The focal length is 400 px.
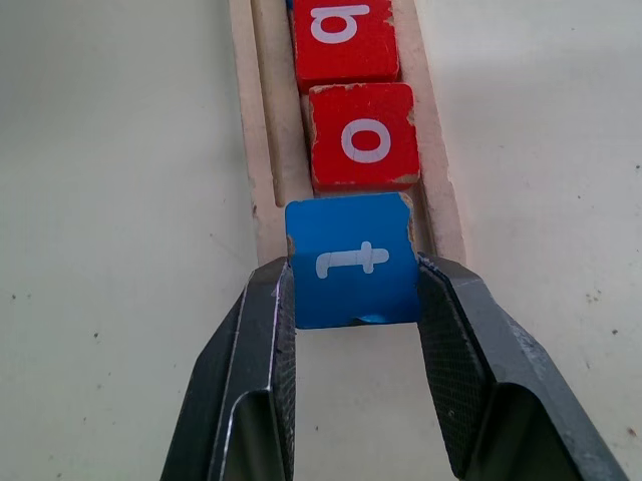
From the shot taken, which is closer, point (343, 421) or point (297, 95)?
point (343, 421)

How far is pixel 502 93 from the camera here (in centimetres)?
12.5

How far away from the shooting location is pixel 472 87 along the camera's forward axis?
0.411ft

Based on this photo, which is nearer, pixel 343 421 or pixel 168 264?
pixel 343 421

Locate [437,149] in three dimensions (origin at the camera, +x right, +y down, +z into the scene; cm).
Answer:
(3.7, -2.7, 11.9)

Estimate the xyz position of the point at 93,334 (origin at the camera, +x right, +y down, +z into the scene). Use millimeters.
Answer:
(-66, 28, 116)

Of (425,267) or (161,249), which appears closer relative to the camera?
(425,267)

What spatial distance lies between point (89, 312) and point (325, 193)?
0.259ft

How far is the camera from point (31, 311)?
11.8cm

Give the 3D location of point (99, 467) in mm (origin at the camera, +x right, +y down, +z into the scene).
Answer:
(-61, 64, 110)

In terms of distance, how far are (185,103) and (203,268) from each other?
0.177ft

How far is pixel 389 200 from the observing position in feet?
0.322

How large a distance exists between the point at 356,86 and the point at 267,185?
0.039 m

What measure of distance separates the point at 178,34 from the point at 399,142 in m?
0.084

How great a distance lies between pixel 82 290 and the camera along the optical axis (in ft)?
0.390

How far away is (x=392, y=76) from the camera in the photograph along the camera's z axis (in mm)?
118

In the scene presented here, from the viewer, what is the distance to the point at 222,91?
12.7cm

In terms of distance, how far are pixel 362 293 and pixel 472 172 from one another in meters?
0.057

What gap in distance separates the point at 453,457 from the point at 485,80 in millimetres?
110

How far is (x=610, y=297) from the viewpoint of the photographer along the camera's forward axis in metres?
0.115

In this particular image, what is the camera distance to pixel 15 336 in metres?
0.117
